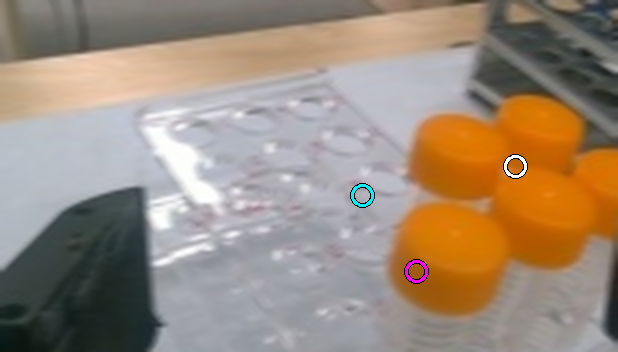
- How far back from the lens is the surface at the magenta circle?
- 12.4 centimeters.
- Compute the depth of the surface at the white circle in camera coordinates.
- 16.2 centimeters.
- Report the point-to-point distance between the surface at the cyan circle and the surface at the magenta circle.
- 9.8 centimeters.
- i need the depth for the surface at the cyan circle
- 22.1 centimeters.
